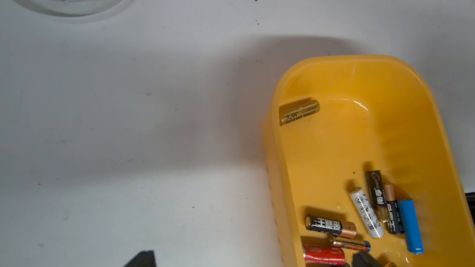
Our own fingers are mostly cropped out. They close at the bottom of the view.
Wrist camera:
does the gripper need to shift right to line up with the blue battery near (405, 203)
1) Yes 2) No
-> 1
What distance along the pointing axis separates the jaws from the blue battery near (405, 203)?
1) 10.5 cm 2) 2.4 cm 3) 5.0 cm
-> 1
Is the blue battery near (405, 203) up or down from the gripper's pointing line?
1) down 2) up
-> 1
